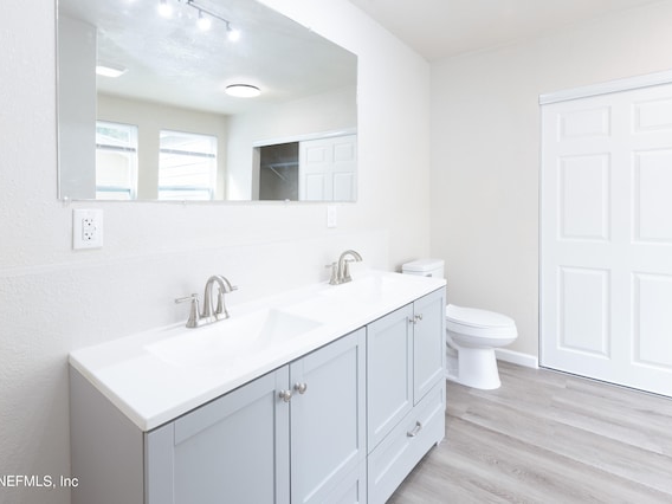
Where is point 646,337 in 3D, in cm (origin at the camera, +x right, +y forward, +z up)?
(198, 250, -55)

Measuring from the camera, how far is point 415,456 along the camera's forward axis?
1.75 m

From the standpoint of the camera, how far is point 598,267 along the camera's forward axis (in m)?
2.63

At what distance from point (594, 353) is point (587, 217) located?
0.94m

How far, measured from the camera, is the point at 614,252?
2563 millimetres

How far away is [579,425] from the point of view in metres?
2.17

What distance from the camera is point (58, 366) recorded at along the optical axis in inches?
41.2

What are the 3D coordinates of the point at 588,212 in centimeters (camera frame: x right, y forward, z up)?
(171, 264, 27)

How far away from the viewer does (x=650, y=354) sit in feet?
8.18

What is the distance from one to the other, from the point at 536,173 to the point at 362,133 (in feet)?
4.49

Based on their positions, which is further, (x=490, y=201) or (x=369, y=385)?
(x=490, y=201)

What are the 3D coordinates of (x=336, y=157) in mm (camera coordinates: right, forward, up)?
(1, 2137, 523)

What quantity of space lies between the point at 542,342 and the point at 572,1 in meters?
2.23

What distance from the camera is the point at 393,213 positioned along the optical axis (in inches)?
108

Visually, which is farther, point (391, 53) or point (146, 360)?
point (391, 53)

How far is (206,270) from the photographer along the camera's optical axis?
1415 mm

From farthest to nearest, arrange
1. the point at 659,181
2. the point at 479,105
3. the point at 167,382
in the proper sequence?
the point at 479,105 → the point at 659,181 → the point at 167,382

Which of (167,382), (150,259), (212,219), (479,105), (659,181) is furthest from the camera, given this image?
(479,105)

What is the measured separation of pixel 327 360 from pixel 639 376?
8.05 feet

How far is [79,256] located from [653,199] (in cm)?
303

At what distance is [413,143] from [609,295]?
1.71 meters

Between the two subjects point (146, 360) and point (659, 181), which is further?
point (659, 181)

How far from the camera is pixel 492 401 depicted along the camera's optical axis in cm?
243
